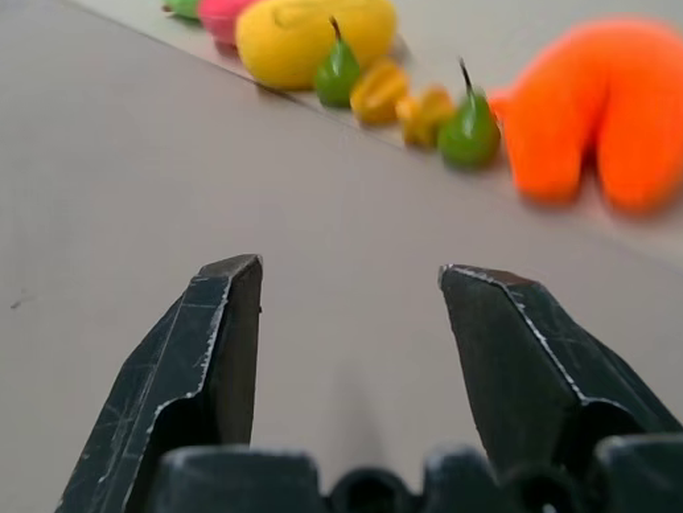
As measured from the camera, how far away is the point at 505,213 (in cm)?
23.6

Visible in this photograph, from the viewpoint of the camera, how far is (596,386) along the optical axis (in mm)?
65

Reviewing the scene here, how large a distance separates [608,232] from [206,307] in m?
0.20

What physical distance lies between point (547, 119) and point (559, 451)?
0.19m

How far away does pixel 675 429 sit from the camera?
0.06 meters

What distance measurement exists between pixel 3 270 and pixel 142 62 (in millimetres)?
224

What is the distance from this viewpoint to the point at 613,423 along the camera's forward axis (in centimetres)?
6.4

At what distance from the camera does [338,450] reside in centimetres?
15.3

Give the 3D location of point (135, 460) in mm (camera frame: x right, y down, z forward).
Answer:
(-22, 22, 56)

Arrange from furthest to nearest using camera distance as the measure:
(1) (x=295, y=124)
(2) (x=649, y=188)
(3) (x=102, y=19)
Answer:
(3) (x=102, y=19) → (1) (x=295, y=124) → (2) (x=649, y=188)

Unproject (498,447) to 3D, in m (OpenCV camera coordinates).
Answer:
(0.024, 0.029, 0.081)

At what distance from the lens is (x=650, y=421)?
0.06 meters

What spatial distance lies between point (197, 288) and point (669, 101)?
217 mm

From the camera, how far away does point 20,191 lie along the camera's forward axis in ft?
0.87

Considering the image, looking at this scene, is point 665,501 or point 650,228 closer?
point 665,501

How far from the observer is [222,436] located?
6.5cm

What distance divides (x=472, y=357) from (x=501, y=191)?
6.74 inches

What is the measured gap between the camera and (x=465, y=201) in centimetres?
24.4

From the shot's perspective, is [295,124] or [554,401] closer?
[554,401]

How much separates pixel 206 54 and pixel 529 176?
0.26 metres

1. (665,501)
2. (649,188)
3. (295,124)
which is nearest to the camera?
(665,501)

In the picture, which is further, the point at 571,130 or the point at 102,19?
the point at 102,19

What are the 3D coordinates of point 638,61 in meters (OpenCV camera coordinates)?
(0.125, -0.082, 0.223)
